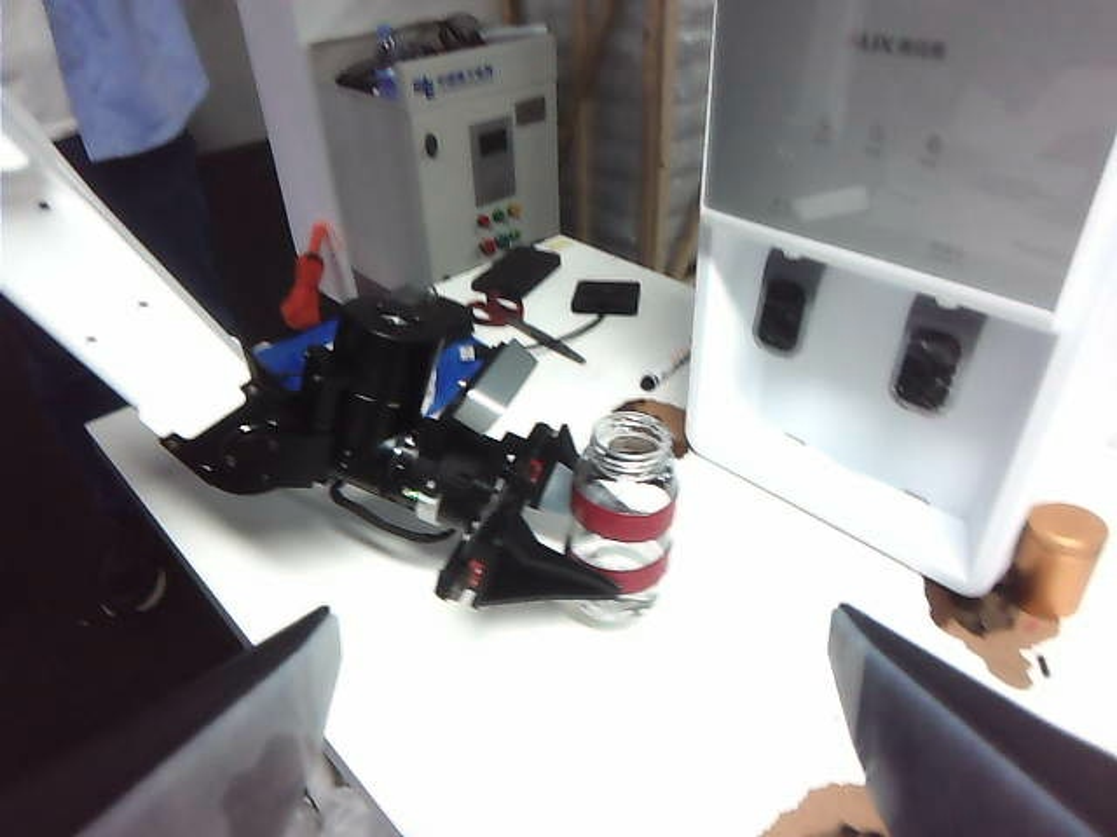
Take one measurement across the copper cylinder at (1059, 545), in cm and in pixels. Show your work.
Physical size ≈ 7.9 cm
Edge pixels: (1032, 614), (1076, 506)
Size in the image = sqrt((1076 - 1032)^2 + (614 - 506)^2) = 117 px
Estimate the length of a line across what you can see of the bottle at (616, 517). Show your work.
Physical size ≈ 5.9 cm
Edge pixels: (573, 513), (670, 524)
Size in the image = sqrt((670 - 573)^2 + (524 - 513)^2) = 98 px
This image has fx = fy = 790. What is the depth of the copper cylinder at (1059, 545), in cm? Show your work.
Depth = focal length * physical size / size in the image = 790 * 7.9 / 117 = 53.3 cm
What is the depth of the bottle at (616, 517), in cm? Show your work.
Depth = focal length * physical size / size in the image = 790 * 5.9 / 98 = 47.6 cm
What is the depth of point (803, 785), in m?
0.444
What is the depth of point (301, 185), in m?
2.303
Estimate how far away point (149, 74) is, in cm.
107.5
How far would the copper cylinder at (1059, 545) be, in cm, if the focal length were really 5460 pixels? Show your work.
Depth = focal length * physical size / size in the image = 5460 * 7.9 / 117 = 368.7 cm
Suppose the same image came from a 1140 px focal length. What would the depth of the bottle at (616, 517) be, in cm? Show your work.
Depth = focal length * physical size / size in the image = 1140 * 5.9 / 98 = 68.6 cm
